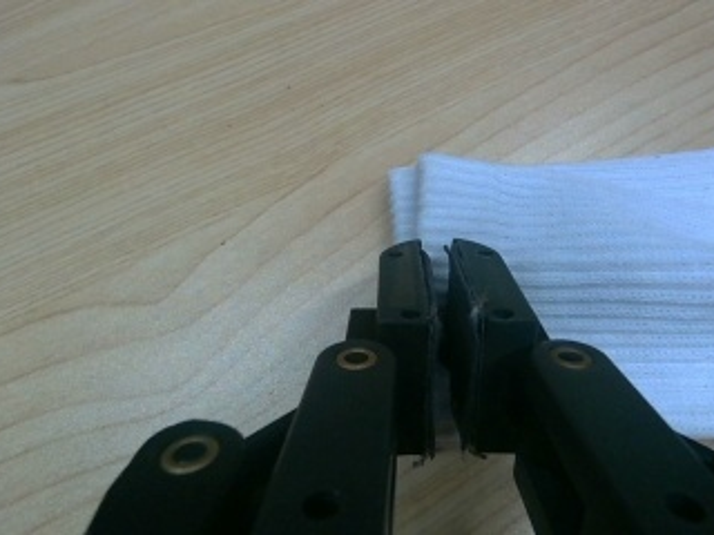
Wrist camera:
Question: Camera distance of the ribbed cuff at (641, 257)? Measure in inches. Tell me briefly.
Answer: 4.0 inches or so.

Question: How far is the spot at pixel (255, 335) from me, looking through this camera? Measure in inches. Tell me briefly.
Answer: Looks like 5.0 inches.

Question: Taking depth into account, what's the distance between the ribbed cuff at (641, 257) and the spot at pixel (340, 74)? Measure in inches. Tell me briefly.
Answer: 4.4 inches or so.

